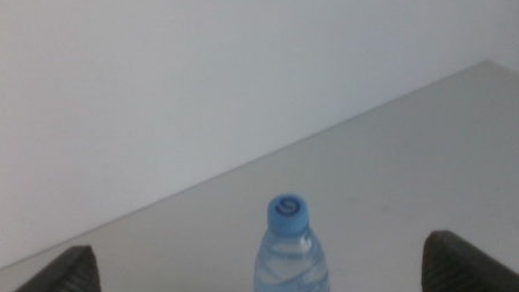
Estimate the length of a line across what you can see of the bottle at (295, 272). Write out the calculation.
Actual size ≈ 6.0 cm
Opposite edges: (254, 272), (328, 272)
Apparent size = 328 - 254 = 74 px
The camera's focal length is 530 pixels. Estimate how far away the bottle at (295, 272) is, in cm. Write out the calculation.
Depth = focal length · actual size / apparent size = 530 · 6.0 / 74 = 43.0 cm
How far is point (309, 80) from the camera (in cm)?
70.3
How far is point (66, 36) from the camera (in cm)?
51.0
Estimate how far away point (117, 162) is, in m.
0.62
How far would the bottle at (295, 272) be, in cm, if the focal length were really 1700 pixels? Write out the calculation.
Depth = focal length · actual size / apparent size = 1700 · 6.0 / 74 = 137.8 cm
